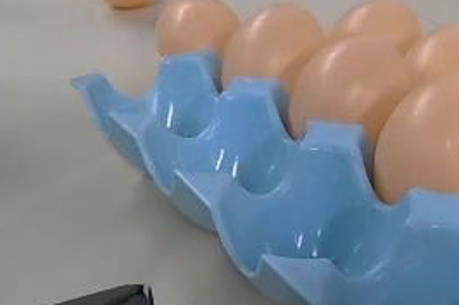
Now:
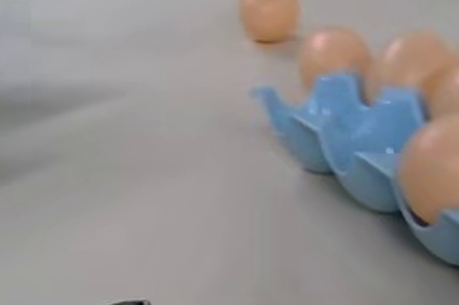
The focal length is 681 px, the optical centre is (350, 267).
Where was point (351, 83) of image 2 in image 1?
[203, 68]
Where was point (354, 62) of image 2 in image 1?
[215, 40]
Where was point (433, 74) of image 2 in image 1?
[298, 60]
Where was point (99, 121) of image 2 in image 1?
out of view
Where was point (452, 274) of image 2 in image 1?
out of view
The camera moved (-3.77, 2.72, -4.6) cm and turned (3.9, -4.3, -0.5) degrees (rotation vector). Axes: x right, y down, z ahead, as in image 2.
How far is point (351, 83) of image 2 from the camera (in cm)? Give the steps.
Same point in image 1: (203, 68)
Lens distortion: small
Corrected for the turn = (203, 68) rotated by (-3.9, 4.3, 0.5) degrees = (259, 119)
Disparity in x = 259 − 351 = -92 px
Pixels from centre = 259 − 350 = -91 px
Depth = (focal length × move right − pixels from centre × move ahead) ÷ disparity = (681 × (-3.77) − (-91) × (-4.6)) ÷ (-92) = (-2567.37 − 418.6) ÷ (-92) = -2985.97 ÷ (-92) = 32.5 cm
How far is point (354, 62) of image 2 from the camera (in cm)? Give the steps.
Same point in image 1: (215, 40)
Lens distortion: small
Corrected for the turn = (215, 40) rotated by (-3.9, 4.3, 0.5) degrees = (271, 92)
Disparity in x = 271 − 354 = -83 px
Pixels from centre = 271 − 350 = -79 px
Depth = (focal length × move right − pixels from centre × move ahead) ÷ disparity = (681 × (-3.77) − (-79) × (-4.6)) ÷ (-83) = (-2567.37 − 363.4) ÷ (-83) = -2930.77 ÷ (-83) = 35.3 cm
